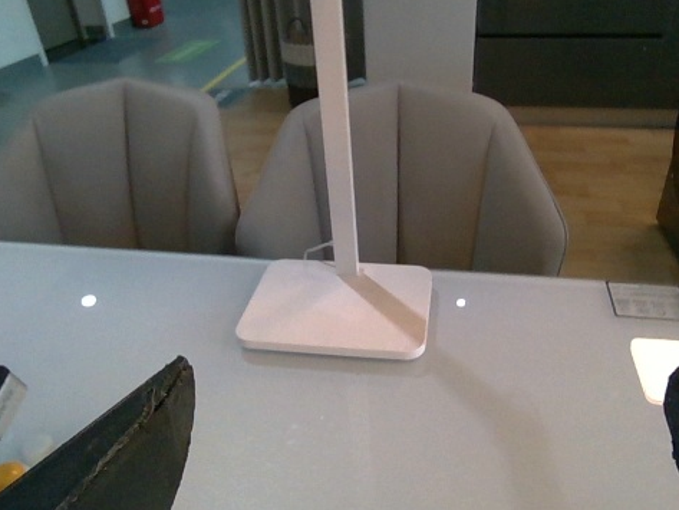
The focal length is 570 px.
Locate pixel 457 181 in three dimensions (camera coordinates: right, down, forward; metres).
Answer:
(0.186, -0.116, 0.894)

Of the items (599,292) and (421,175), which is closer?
(599,292)

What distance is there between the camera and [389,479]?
52.2 cm

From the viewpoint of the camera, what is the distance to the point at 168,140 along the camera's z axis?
1009 millimetres

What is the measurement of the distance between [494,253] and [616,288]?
20.5 cm

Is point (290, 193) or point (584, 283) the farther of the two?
point (290, 193)

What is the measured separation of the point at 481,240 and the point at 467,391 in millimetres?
358

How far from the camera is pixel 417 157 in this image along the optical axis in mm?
899

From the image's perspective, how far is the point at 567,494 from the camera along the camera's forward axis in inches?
19.38

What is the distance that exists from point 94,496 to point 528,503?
19.61 inches

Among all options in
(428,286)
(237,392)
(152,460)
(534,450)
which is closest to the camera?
(152,460)

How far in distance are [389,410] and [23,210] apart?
30.79 inches

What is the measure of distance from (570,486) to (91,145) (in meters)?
0.938

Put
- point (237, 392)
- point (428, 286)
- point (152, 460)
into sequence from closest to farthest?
point (152, 460) → point (237, 392) → point (428, 286)

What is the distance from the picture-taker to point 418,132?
0.890 metres

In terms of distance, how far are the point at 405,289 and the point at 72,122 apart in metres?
0.694

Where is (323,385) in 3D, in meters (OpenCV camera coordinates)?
(-0.017, 0.143, 0.630)

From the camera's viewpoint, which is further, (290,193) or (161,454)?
(290,193)

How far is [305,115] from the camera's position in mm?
927

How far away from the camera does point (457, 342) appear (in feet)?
2.213

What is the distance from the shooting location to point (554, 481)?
0.504 m

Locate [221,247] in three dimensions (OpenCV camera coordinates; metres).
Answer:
(-0.194, -0.012, 0.969)

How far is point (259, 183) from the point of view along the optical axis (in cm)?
92.5
